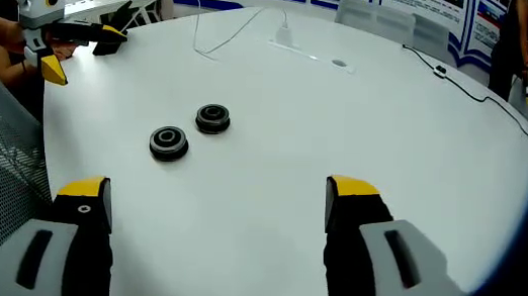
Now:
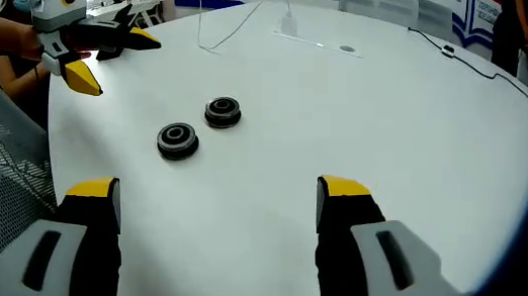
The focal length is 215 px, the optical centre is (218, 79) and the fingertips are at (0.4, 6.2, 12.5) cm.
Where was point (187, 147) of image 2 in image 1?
[177, 150]
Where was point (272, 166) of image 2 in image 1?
[258, 173]
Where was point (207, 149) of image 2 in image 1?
[198, 153]
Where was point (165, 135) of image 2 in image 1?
[157, 138]
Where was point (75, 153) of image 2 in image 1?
[68, 149]
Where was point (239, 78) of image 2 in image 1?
[231, 85]
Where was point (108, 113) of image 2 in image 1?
[102, 110]
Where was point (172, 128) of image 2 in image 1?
[164, 131]
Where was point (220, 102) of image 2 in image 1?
[210, 109]
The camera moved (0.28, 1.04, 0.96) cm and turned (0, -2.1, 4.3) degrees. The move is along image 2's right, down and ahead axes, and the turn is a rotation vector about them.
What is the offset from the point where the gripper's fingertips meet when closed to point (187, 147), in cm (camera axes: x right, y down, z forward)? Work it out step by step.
Same point in image 1: (177, 150)
Lens distortion: small
With the camera's turn undone = (177, 150) rotated by (0, 2.1, -4.3) degrees = (190, 152)
Parallax in y = 152 - 147 = 5 px, too small to triangulate
Depth by eye ≈ 20.4 cm
Right of the camera ≈ -3.1 cm
Down from the camera ≈ 6.7 cm
From the fingertips = (right, down, depth) - fingertips = (-3.1, 6.7, 20.4) - (0.4, 6.2, 12.5) = (-3.5, 0.5, 7.9) cm
Between the fingers? no
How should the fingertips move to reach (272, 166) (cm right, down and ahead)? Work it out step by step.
Same point in image 1: (258, 173)
Lens distortion: small
With the camera's turn undone = (258, 173) rotated by (0, 2.1, -4.3) degrees = (273, 170)
Parallax in y = 170 - 166 = 4 px, too small to triangulate
Depth by eye ≈ 19.1 cm
Right of the camera ≈ 5.2 cm
Down from the camera ≈ 8.3 cm
From the fingertips = (right, down, depth) - fingertips = (5.2, 8.3, 19.1) - (0.4, 6.2, 12.5) = (4.8, 2.1, 6.6) cm
Between the fingers? no
